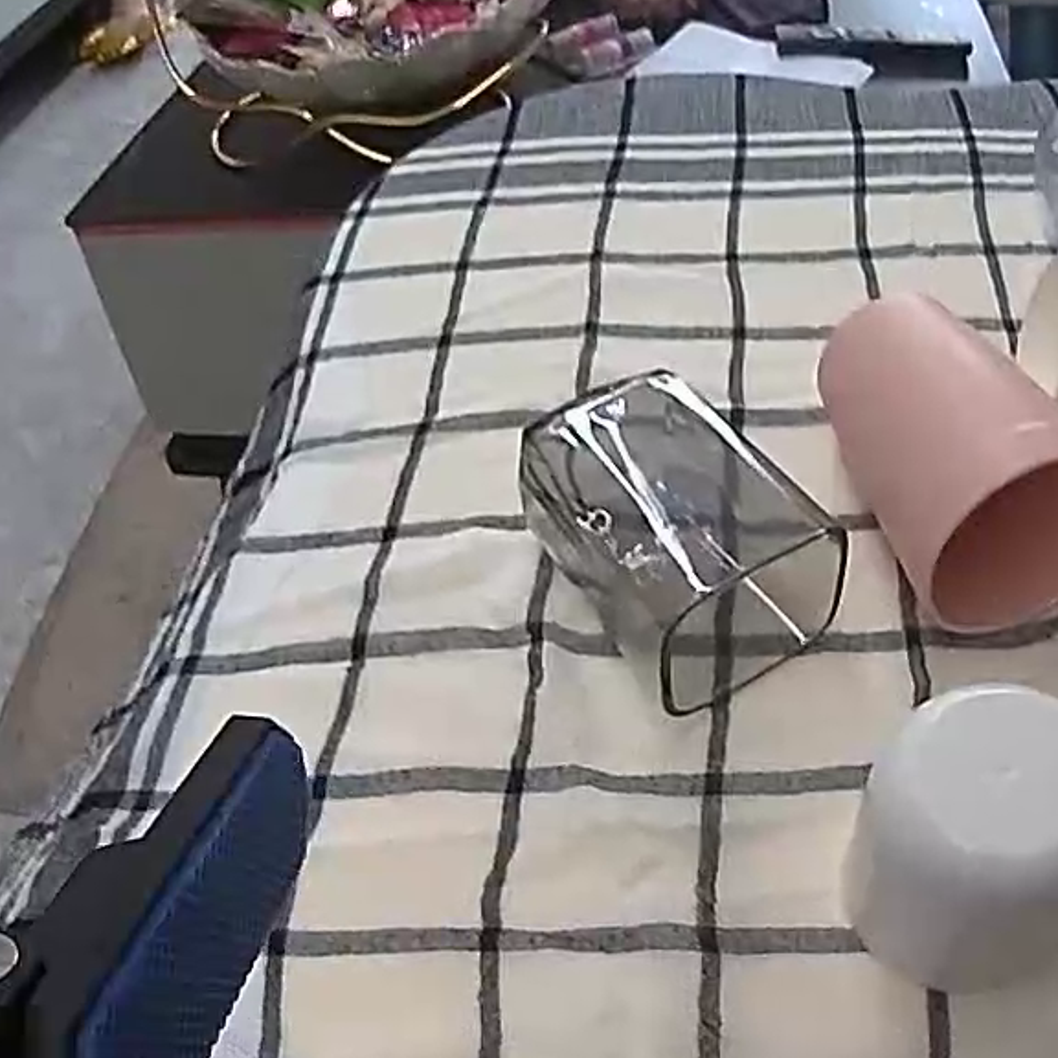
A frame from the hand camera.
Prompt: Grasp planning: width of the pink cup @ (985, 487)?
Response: 6.7cm

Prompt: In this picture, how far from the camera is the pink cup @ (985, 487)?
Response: 31.1cm

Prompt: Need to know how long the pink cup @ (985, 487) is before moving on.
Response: 11.9cm

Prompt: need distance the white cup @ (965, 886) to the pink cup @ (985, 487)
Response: 11.8cm

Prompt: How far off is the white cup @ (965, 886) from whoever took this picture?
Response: 23.1cm

